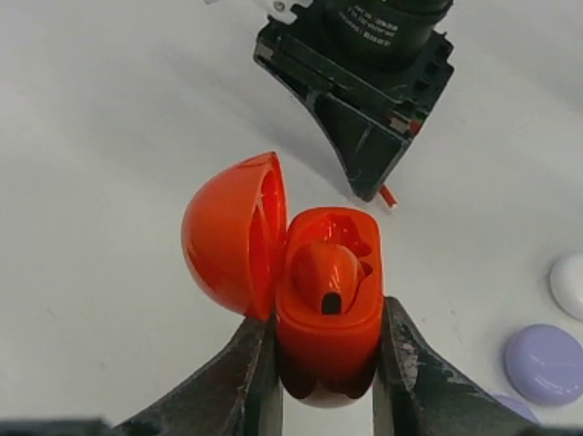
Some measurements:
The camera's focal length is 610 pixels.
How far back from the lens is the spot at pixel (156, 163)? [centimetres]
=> About 41.3 centimetres.
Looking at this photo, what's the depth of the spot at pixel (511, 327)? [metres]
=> About 0.366 metres.
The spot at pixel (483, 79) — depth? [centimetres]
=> About 51.5 centimetres.
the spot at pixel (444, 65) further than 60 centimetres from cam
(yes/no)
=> No.
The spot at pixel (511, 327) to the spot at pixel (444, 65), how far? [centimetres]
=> About 16.5 centimetres.
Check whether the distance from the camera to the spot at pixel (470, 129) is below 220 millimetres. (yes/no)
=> No.
